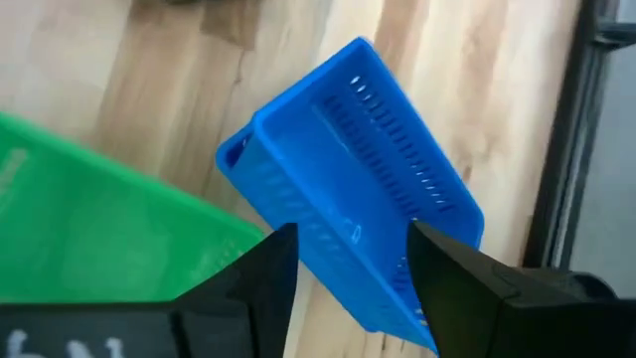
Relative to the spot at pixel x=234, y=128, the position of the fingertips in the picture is lower.
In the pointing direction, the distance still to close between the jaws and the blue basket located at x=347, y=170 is 151 mm.
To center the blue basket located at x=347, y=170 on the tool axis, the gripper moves 11 mm to the right and 28 mm down.
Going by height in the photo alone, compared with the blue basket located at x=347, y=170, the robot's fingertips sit lower.
